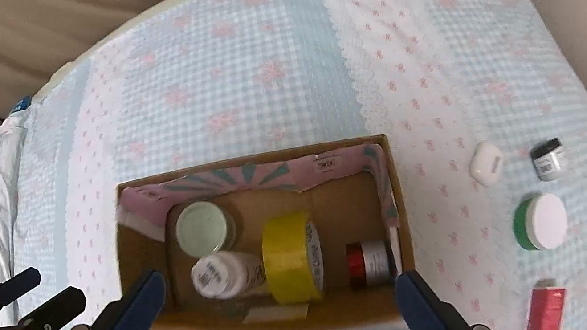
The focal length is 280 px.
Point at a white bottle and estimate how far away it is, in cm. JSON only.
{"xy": [222, 275], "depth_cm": 23.7}
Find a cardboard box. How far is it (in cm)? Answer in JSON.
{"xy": [405, 243], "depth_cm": 20.6}
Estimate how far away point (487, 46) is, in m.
0.287
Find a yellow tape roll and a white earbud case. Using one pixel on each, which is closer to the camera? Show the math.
Yellow tape roll: pixel (293, 259), depth ≈ 23.3 cm
White earbud case: pixel (486, 163), depth ≈ 25.8 cm
Compare the depths: 23.3 < 25.8
Closer: yellow tape roll
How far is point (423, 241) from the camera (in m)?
0.278
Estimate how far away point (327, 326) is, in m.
0.206
